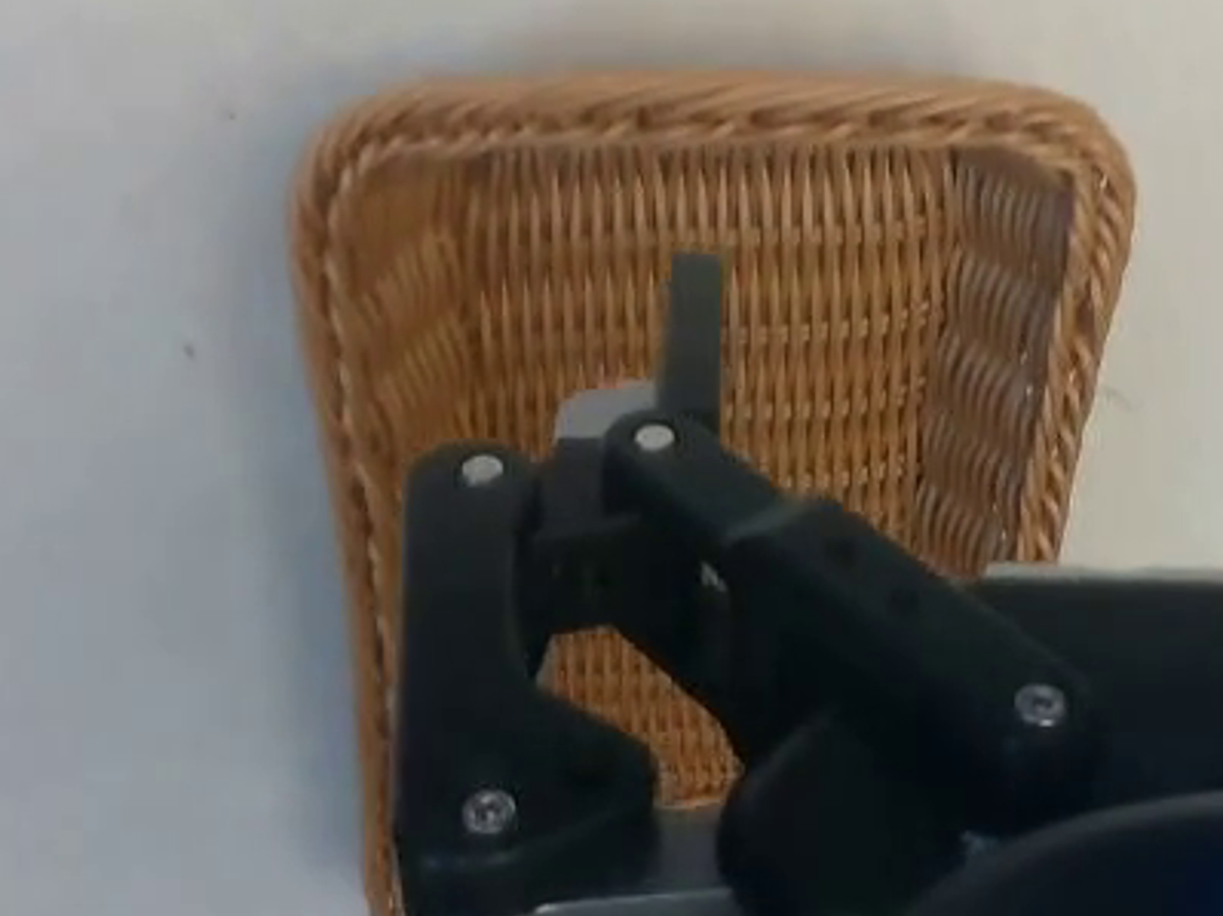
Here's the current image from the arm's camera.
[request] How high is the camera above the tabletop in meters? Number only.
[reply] 0.443
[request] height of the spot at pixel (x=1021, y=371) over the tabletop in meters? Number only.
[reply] 0.049
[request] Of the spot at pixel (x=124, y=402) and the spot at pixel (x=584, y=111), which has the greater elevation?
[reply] spot at pixel (x=584, y=111)
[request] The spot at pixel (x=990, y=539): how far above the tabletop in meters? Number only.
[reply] 0.049
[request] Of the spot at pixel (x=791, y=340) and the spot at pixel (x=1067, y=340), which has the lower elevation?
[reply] spot at pixel (x=791, y=340)
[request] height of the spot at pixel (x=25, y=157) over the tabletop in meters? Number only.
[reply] 0.000
